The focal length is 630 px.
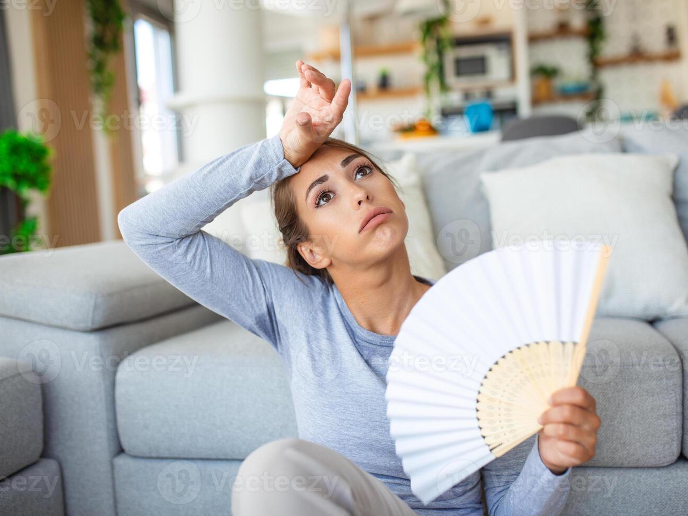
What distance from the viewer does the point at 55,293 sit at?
1637mm

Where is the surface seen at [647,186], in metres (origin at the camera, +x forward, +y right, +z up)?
(1.82, 0.89, 0.21)

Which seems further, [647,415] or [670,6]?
[670,6]

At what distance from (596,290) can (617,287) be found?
38.4 inches

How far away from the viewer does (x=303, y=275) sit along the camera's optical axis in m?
1.35

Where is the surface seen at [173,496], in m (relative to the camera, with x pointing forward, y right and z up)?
(1.60, -0.43, -0.61)

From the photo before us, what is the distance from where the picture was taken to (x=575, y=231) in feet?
5.82

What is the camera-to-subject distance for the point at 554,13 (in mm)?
6803

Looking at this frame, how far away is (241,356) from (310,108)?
73cm

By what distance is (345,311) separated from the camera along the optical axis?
126 centimetres

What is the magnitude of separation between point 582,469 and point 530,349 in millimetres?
655

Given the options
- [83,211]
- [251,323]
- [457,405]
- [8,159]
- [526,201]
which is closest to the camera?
[457,405]

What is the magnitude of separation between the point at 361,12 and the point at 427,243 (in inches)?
83.3

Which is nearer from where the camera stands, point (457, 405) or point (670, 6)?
point (457, 405)

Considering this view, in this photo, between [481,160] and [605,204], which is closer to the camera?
[605,204]

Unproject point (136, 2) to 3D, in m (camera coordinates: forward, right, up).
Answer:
(6.56, -2.16, 2.66)

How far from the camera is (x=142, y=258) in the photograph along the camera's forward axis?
4.08ft

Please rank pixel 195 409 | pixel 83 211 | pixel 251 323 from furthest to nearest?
pixel 83 211 > pixel 195 409 > pixel 251 323

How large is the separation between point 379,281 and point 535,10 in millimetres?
6561

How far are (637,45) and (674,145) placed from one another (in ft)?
18.1

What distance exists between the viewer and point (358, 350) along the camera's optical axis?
121cm

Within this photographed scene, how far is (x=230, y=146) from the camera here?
3.15 metres

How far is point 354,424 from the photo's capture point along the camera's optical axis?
1.16 metres
